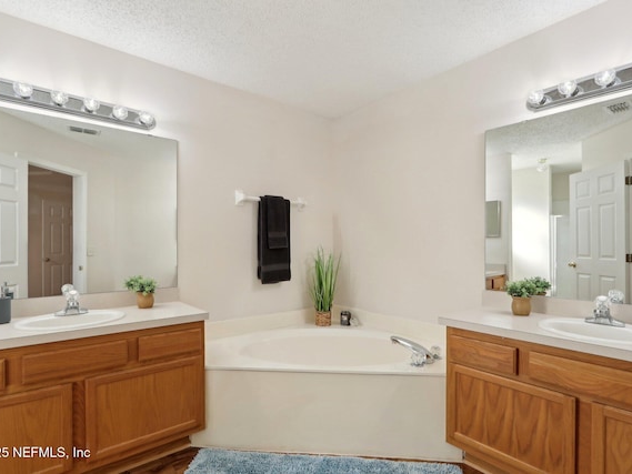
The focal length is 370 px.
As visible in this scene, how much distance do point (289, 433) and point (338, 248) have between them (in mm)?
1718

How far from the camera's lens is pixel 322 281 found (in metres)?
3.24

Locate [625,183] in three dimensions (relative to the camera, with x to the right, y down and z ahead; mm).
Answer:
(1583, -272, 1841)

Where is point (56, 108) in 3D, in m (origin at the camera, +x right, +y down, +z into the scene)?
(-1.53, -0.76, 2.20)

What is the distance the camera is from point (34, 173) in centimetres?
213

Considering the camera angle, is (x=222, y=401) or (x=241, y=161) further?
(x=241, y=161)

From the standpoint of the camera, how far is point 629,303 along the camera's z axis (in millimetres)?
1808

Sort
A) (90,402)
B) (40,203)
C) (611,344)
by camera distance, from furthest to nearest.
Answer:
(40,203) > (90,402) > (611,344)

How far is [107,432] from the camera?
6.12 feet

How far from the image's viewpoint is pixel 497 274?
2302mm

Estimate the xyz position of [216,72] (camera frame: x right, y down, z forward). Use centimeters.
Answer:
(-72, -119, 268)

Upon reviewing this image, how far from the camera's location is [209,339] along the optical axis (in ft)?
9.06

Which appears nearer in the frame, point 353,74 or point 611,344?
point 611,344

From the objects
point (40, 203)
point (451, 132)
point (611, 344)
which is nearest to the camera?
point (611, 344)

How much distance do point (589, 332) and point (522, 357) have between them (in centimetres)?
41

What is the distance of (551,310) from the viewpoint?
2073mm

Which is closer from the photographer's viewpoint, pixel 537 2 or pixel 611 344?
pixel 611 344

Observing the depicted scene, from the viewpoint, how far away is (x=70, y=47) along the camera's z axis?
2.25 m

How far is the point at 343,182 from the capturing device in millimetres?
3425

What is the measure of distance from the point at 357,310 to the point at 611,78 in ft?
7.66

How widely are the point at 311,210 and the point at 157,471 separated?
221 cm

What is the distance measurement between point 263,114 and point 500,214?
200 cm

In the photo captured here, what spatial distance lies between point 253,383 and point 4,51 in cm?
233
